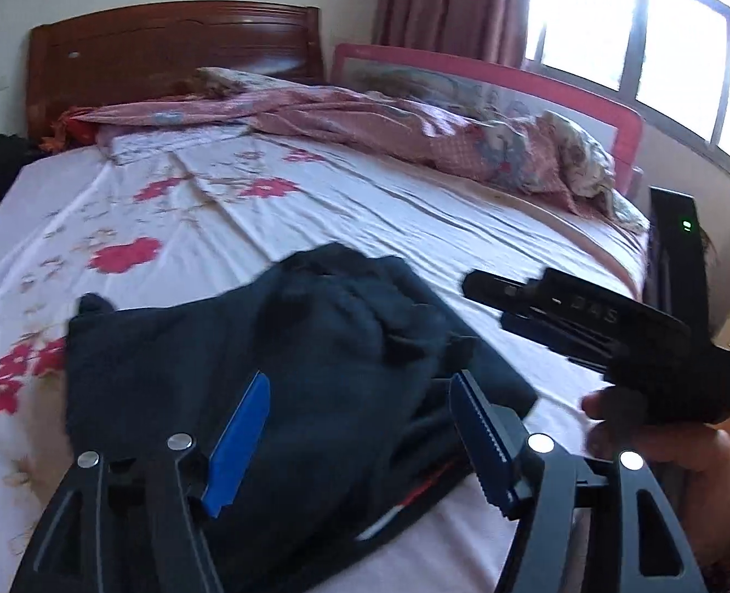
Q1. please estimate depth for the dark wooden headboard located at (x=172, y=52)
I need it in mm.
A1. 1176

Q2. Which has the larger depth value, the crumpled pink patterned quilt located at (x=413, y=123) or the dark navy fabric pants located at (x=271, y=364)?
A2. crumpled pink patterned quilt

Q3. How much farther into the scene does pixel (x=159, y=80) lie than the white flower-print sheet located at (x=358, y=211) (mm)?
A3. 670

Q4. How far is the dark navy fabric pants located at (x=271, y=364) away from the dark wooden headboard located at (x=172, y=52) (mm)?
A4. 1865

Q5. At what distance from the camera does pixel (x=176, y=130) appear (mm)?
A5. 863

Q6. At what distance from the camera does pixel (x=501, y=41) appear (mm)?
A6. 1508

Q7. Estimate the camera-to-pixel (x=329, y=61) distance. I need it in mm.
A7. 1814

